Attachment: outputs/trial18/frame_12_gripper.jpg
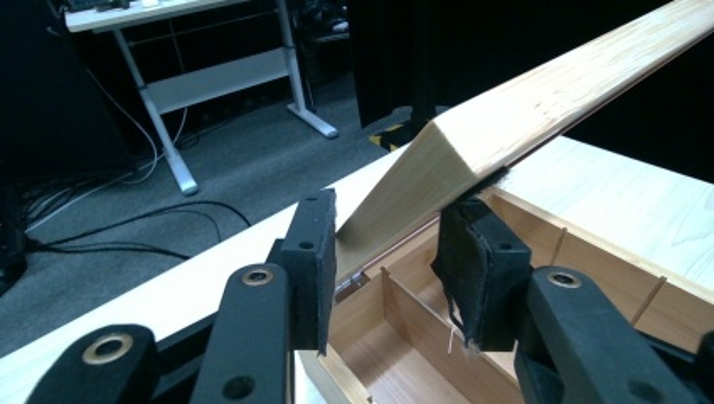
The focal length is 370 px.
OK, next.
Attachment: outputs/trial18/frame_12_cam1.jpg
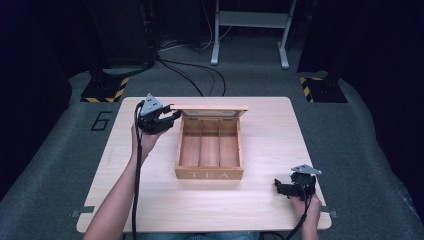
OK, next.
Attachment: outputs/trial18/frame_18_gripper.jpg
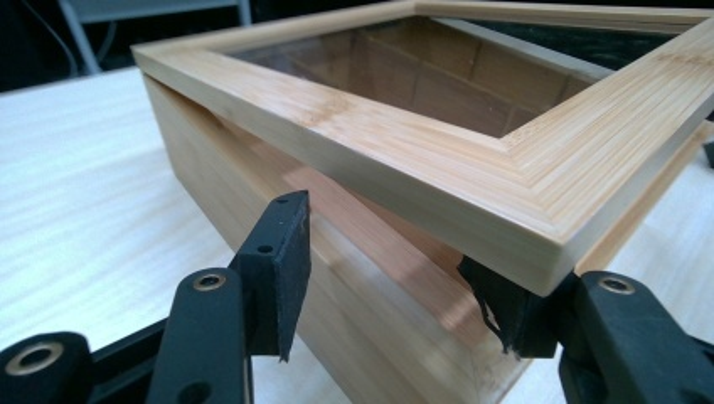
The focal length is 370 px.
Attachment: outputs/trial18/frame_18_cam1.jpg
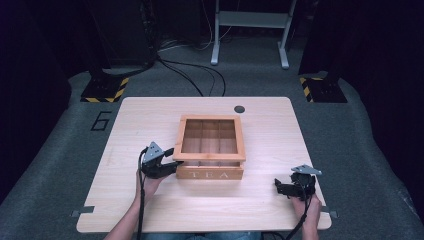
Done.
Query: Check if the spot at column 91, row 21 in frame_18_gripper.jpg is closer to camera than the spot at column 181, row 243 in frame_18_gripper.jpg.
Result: No.
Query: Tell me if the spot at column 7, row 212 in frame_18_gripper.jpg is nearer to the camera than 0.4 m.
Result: Yes.
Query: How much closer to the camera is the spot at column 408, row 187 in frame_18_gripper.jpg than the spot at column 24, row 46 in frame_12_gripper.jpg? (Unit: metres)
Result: 1.11 m.
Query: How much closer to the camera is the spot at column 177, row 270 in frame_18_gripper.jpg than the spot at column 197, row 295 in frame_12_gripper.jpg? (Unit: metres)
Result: 0.17 m.
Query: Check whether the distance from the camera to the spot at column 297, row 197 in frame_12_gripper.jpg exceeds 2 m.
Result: No.
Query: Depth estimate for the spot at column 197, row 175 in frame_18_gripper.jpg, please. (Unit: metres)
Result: 0.20 m.
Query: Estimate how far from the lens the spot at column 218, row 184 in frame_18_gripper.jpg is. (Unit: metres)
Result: 0.18 m.
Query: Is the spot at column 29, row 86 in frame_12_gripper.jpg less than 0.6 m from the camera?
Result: No.
